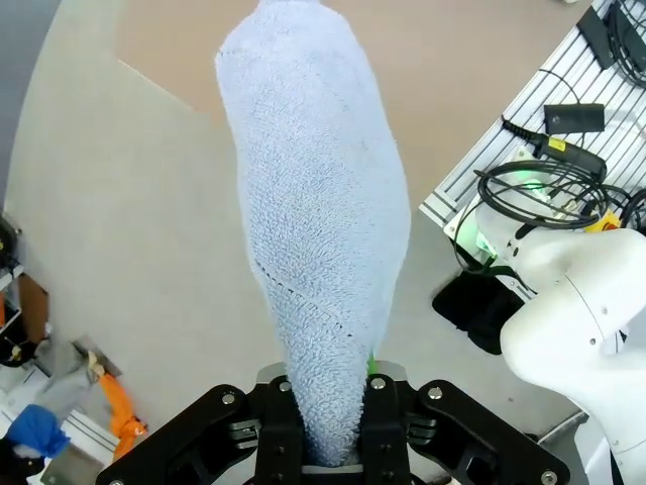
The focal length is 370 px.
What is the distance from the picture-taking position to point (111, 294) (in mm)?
1888

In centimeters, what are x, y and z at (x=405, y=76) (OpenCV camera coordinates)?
(11.9, -24.4, 47.6)

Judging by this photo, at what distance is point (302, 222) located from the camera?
13.3 cm

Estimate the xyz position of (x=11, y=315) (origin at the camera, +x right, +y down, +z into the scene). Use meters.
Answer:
(-2.382, 0.524, 2.047)

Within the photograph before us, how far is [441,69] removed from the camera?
46.4 centimetres

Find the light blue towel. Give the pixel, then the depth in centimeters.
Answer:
(314,223), 13.3 centimeters

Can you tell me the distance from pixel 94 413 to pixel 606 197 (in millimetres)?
3684

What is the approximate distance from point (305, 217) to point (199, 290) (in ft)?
5.811

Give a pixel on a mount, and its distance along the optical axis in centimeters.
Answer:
[528,176], 62.5 centimeters

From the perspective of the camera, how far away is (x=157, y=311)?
6.204 ft

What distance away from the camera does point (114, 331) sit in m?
2.043

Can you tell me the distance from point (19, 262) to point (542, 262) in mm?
2793

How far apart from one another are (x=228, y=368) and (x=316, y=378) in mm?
2105

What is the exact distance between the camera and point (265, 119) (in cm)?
14.6

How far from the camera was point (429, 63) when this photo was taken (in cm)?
46.3

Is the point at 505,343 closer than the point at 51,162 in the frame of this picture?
Yes

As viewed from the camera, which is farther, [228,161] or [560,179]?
[228,161]

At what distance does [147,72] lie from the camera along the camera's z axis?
0.501 metres

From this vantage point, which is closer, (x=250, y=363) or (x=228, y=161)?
(x=228, y=161)
